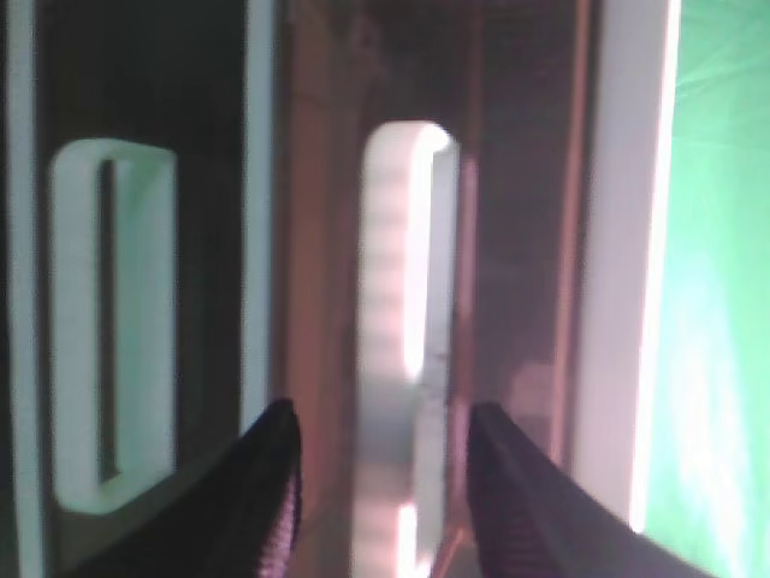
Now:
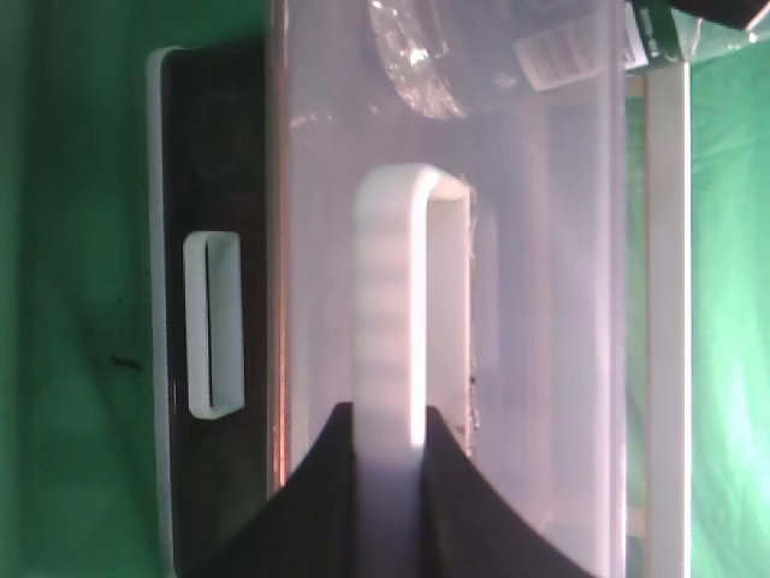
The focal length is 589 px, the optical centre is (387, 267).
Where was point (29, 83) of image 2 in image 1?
out of view
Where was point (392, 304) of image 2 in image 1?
moved
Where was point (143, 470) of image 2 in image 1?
out of view
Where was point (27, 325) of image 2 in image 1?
out of view
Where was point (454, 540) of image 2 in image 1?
on the gripper
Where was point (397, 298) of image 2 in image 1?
moved
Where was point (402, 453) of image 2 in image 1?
moved
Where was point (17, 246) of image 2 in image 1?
out of view
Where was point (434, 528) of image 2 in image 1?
on the gripper
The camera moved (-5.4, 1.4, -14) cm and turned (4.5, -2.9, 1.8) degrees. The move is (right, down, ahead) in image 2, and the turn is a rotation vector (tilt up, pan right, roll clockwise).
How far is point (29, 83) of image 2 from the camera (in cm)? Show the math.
Same point in image 1: out of view, so can't triangulate
Depth by eye ~ 33.6 cm
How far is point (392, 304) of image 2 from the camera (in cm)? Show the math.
Same point in image 1: it moved, so can't triangulate
Depth by eye ~ 9.4 cm
